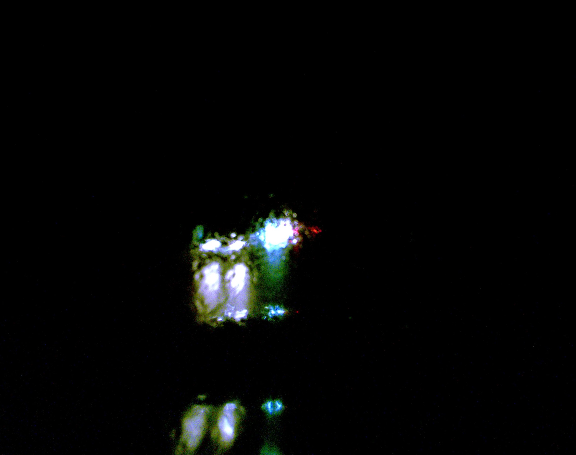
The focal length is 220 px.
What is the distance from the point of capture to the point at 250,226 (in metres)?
12.0

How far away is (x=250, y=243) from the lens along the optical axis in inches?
482

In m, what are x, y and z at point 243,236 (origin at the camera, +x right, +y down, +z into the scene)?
(-2.69, 0.57, 12.03)

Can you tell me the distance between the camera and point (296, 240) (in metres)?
25.1

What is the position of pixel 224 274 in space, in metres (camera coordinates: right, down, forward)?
(-3.62, 2.54, 11.55)

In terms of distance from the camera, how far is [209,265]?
37.1 feet

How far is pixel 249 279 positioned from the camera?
6.47m

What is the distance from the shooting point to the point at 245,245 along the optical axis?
1207 cm

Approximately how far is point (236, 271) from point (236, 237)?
179cm

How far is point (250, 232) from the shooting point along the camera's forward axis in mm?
12166

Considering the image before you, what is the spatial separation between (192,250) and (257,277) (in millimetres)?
18957

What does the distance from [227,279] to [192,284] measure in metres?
5.93

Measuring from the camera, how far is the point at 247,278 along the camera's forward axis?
6.59 m

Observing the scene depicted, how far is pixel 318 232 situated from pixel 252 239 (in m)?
39.5

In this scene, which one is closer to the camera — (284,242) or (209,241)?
(209,241)

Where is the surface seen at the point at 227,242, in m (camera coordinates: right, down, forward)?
(-3.54, 0.88, 11.77)

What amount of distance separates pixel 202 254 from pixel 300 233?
14.3 meters

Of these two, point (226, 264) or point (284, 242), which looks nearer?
point (226, 264)

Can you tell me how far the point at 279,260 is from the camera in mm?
9974

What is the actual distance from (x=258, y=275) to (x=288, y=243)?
18.0 m
